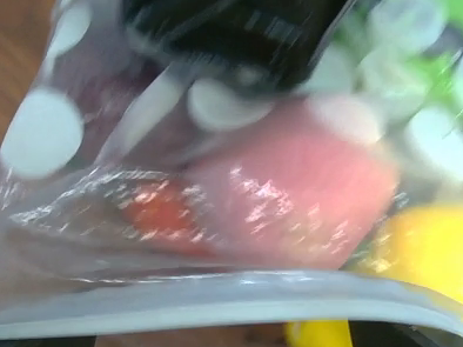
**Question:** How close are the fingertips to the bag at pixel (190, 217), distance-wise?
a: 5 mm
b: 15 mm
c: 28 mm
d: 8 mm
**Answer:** c

